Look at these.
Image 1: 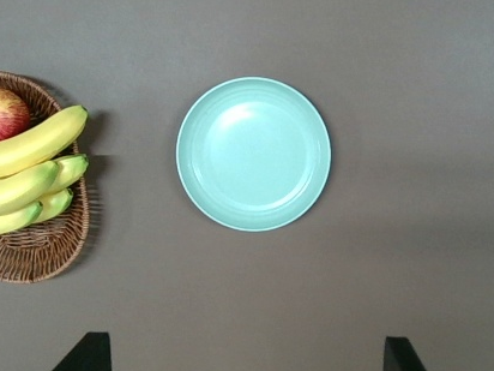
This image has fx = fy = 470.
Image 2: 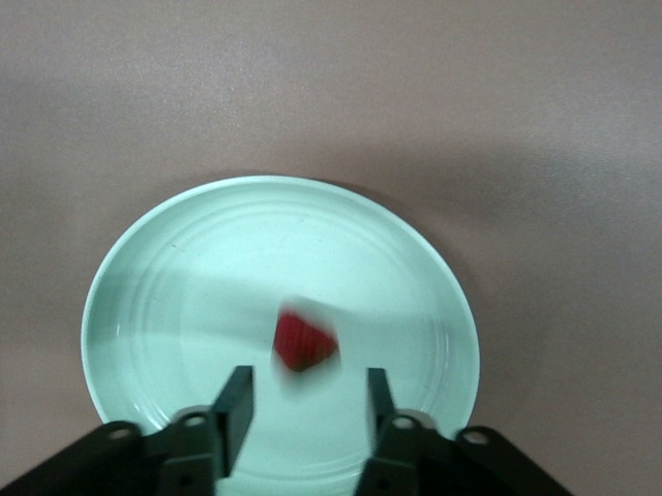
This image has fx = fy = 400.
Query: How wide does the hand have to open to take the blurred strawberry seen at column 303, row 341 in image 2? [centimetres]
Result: 3.3 cm
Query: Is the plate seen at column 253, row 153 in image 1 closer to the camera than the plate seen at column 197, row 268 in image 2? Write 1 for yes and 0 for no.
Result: 0
